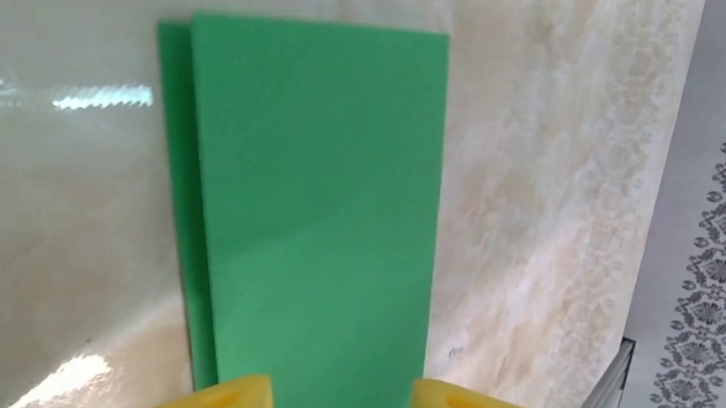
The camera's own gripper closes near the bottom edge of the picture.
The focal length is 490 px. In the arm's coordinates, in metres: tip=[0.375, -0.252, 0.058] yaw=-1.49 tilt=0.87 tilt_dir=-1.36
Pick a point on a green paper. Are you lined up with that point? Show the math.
Green paper: at (301, 275)
Spot straight below the gripper: (237, 338)
Gap right in the image ~ 0.020 m
Gap up in the image ~ 0.009 m
Image right, in the arm's axes = (cos(yaw), sin(yaw)) = (cos(-1.49), sin(-1.49)) = (0.081, -0.997)
Image up, in the arm's axes = (-sin(yaw), cos(yaw)) = (0.997, 0.081)
Move = gap right * image right + gap up * image up = 0.020 * (0.081, -0.997) + 0.009 * (0.997, 0.081) = (0.011, -0.019) m
Target = tip + move = (0.375, -0.252) + (0.011, -0.019) = (0.386, -0.271) m
Distance to move = sqrt(0.011**2 + (-0.019)**2) = 0.022 m
Lined up (within 0.02 m)? 0.022 >= 0.02, so no
